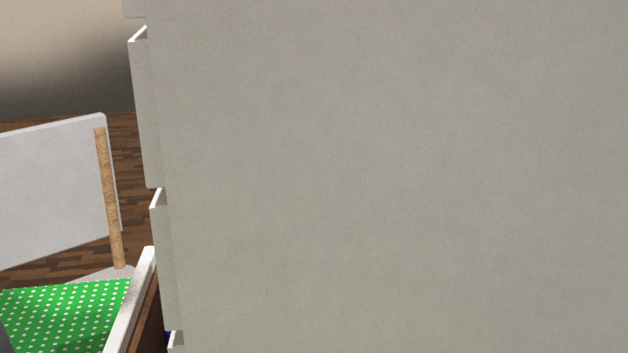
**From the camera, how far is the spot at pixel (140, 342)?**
About 0.589 meters from the camera.

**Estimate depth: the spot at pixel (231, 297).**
Depth: 0.382 meters.

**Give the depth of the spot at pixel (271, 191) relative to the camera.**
It's about 0.362 meters away.

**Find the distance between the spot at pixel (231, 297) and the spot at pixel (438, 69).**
approx 0.159 meters

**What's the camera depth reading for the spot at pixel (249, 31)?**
0.334 meters from the camera.

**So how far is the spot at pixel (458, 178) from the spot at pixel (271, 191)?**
I get 0.095 meters.

